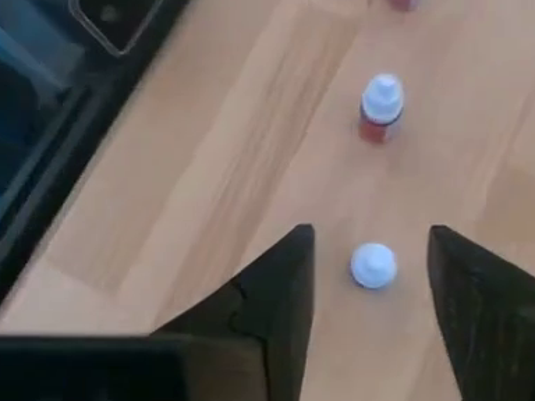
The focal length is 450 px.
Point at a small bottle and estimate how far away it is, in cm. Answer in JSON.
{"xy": [383, 96], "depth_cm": 18.7}
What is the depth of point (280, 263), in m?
0.08
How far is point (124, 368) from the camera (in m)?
0.03
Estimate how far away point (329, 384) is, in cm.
19.5
